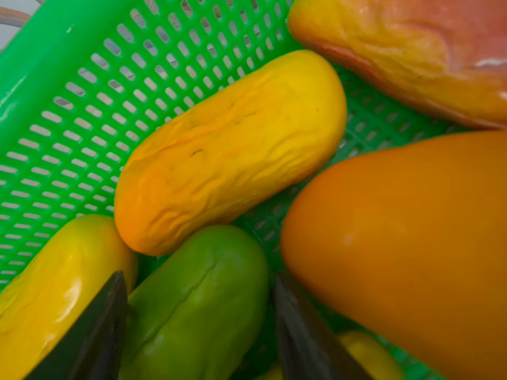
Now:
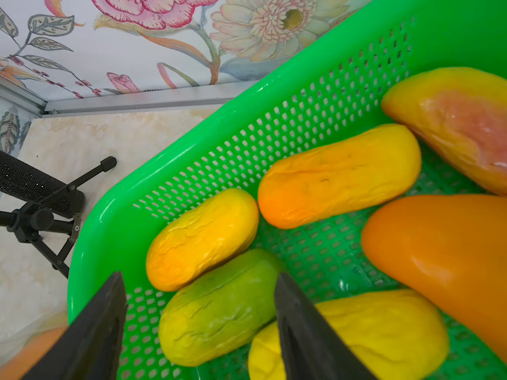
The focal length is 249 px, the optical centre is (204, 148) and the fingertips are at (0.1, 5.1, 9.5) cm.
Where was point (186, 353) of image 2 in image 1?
out of view
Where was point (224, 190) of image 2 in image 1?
[69, 224]
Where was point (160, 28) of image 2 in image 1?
out of view
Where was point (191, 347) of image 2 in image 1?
out of view
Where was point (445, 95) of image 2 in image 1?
out of view
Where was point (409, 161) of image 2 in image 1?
[322, 93]
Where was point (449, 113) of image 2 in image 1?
out of view
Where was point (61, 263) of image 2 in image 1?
out of view
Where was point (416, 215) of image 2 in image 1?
[357, 189]
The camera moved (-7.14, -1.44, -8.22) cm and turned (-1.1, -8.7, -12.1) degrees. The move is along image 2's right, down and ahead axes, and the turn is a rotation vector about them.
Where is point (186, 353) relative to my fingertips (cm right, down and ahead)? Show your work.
Same point in image 1: out of view, so can't triangulate
Estimated depth ≈ 16.3 cm
Right of the camera ≈ -1.1 cm
Down from the camera ≈ 12.5 cm
From the fingertips = (right, down, depth) − fingertips = (-1.1, 12.5, 16.3) − (0.1, 5.1, 9.5) = (-1.2, 7.4, 6.8) cm
Between the fingers? no
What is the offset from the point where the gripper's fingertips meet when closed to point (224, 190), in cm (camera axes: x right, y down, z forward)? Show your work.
Same point in image 1: (69, 224)
Lens distortion: small
Without the rotation = (69, 224) rotated by (1.1, 8.7, 12.1) degrees = (104, 190)
Shift in x = 104 − 224 = -120 px
Pixels from centre = 104 − 204 = -100 px
Depth = (focal length × move right − pixels from centre × move ahead) / shift = (249 × (-7.14) − (-100) × (-8.22)) / (-120) = (-1777.86 − 822) / (-120) = -2599.86 / (-120) = 21.7 cm
Right of the camera ≈ 1.8 cm
Down from the camera ≈ 3.4 cm
From the fingertips = (right, down, depth) − fingertips = (1.8, 3.4, 21.7) − (0.1, 5.1, 9.5) = (1.7, -1.7, 12.2) cm
Between the fingers? no
